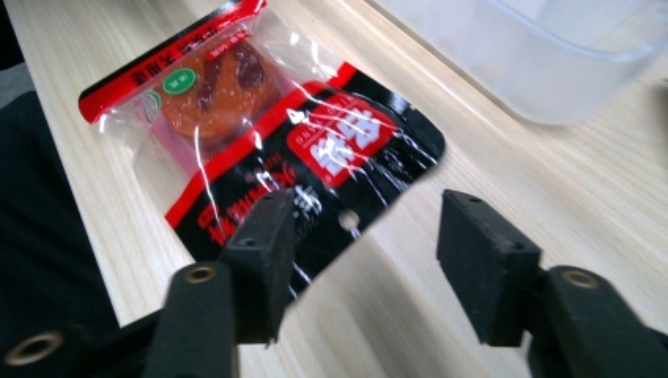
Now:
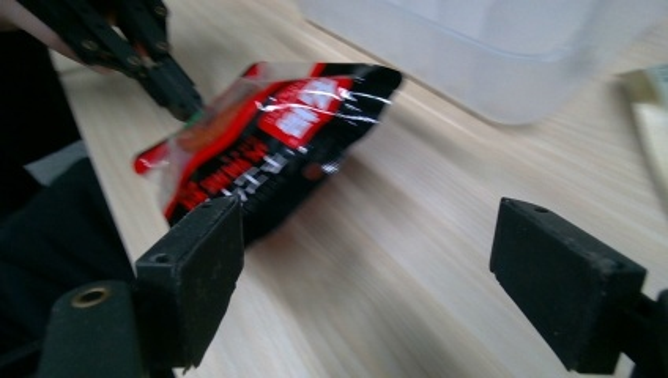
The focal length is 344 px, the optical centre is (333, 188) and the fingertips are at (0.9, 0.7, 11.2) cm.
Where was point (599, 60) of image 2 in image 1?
[654, 63]
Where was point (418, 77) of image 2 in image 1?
[440, 50]
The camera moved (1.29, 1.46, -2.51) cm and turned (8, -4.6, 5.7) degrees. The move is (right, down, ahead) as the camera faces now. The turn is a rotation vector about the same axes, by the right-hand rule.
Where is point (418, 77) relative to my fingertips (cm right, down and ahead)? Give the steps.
Same point in image 1: (440, 50)
Lens distortion: small
Without the rotation = (440, 50) rotated by (-8, 4.6, -5.7) degrees = (453, 89)
Shift in x = 453 - 418 = 35 px
Pixels from centre = 453 - 333 = 120 px
Depth = (focal length * move right - pixels from centre * move ahead) / shift = (344 * 1.29 - 120 * (-2.51)) / 35 = (443.76 - (-301.2)) / 35 = 744.96 / 35 = 21.3 cm
Right of the camera = (x - centre x) * depth / focal length = (418 - 333) * 21.3 / 344 = 5.3 cm
Down from the camera = (y - centre y) * depth / focal length = (77 - 188) * 21.3 / 344 = -6.9 cm
From the fingertips = (right, down, depth) - fingertips = (5.3, -6.9, 21.3) - (0.9, 0.7, 11.2) = (4.4, -7.6, 10.1) cm
Between the fingers? no
